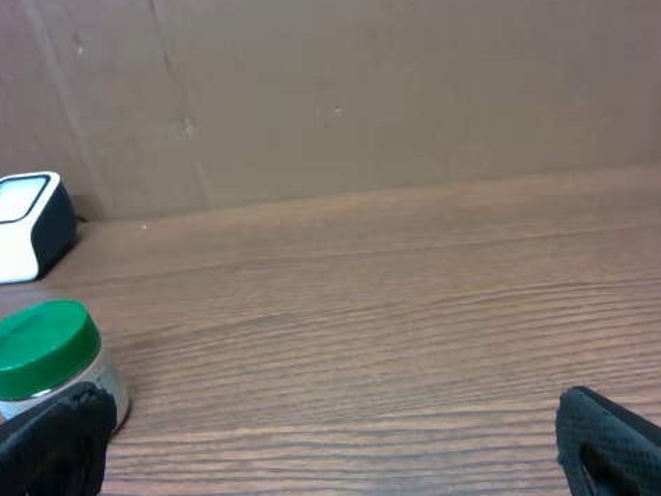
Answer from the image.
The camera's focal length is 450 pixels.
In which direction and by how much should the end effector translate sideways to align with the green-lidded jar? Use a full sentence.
Measured sideways from the fingers, the position of the green-lidded jar is 17.6 cm to the left.
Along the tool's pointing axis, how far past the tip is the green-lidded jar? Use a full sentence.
Along the tool axis, the green-lidded jar sits beyond the tool tip by 13.5 cm.
